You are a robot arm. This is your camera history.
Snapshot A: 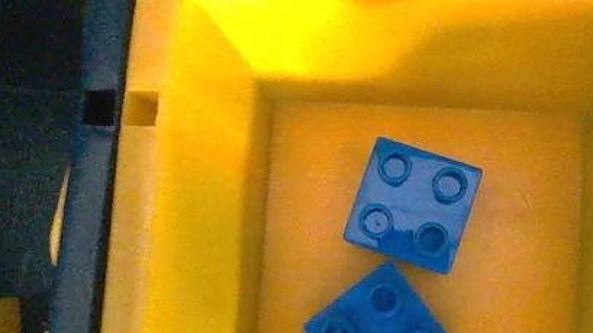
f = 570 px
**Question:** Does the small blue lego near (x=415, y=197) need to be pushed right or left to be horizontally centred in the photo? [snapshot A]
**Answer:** Left

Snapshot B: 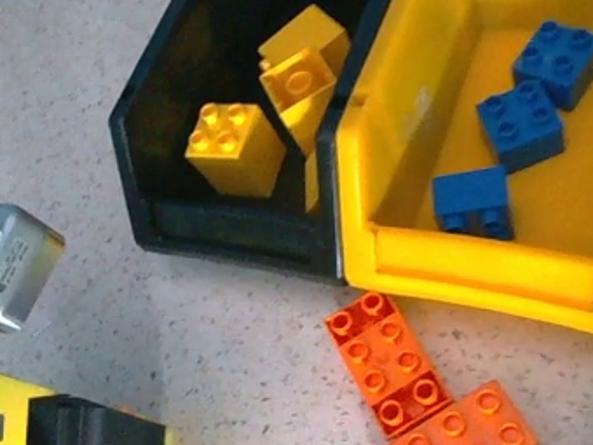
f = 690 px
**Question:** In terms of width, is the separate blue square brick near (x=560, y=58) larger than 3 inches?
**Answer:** No

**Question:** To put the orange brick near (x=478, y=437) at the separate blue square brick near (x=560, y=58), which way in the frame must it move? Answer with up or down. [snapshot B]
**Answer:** Up

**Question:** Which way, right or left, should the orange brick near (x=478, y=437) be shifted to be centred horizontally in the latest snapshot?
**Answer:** Left

